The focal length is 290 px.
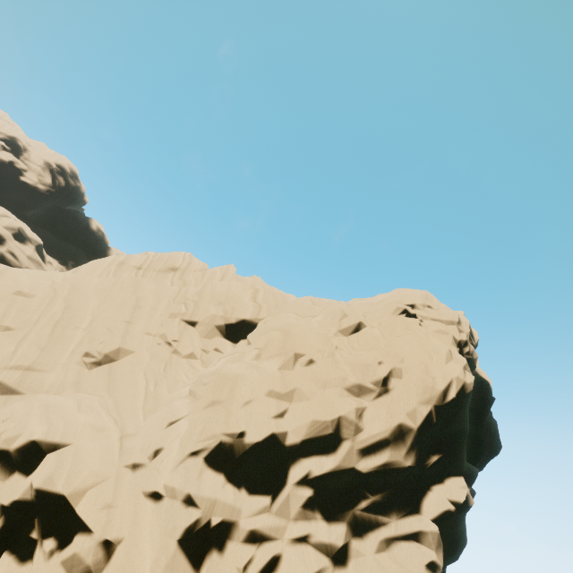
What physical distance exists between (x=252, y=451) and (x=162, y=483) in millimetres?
3058

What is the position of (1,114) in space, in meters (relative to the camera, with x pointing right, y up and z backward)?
(-70.48, 42.60, -70.81)

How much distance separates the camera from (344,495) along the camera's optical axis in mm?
10375

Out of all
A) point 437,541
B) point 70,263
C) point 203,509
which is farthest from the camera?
point 70,263

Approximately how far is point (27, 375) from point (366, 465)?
15016mm

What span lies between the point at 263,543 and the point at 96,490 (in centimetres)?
556

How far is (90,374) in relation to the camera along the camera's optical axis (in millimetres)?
14891

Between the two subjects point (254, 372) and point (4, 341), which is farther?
point (4, 341)

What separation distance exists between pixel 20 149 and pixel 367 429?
9481 cm

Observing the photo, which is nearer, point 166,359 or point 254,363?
point 254,363

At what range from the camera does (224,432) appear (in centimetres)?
1024

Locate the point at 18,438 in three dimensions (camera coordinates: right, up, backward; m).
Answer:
(-8.83, -5.00, -9.44)

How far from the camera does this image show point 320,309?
58.3 ft

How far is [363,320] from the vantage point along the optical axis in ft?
51.0

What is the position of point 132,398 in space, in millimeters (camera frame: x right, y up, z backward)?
(-7399, -5383, -13727)

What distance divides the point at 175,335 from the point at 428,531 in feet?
51.3

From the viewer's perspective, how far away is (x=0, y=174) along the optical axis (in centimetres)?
6162

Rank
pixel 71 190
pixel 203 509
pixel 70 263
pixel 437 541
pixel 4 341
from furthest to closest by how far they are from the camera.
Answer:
pixel 71 190 > pixel 70 263 > pixel 4 341 > pixel 437 541 > pixel 203 509

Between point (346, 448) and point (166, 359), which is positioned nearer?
point (346, 448)

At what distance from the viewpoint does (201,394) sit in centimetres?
1181

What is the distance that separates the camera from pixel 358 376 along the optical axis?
11875mm

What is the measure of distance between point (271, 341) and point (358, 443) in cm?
561

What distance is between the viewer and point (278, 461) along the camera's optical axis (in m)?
10.6
